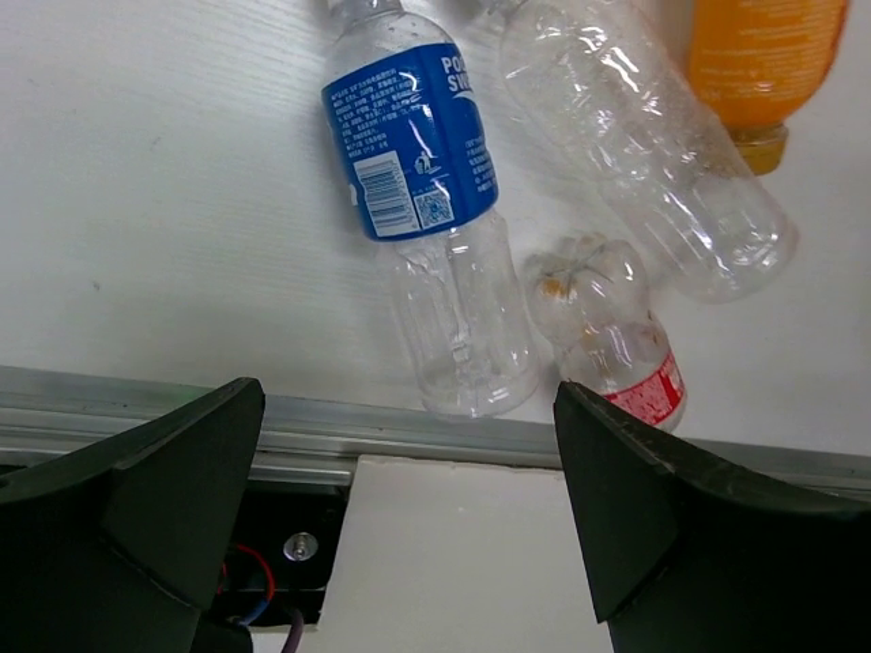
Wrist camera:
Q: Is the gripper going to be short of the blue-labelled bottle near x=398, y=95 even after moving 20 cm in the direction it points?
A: nope
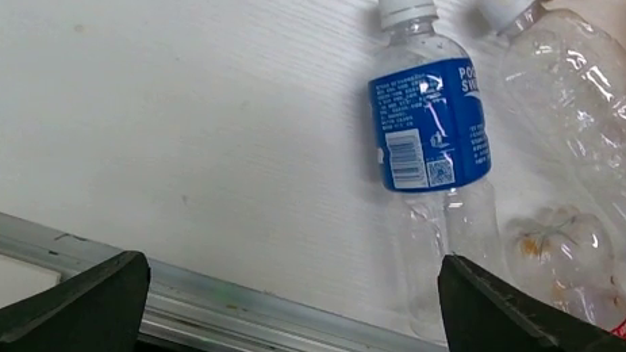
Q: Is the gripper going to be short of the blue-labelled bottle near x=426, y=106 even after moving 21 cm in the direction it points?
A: nope
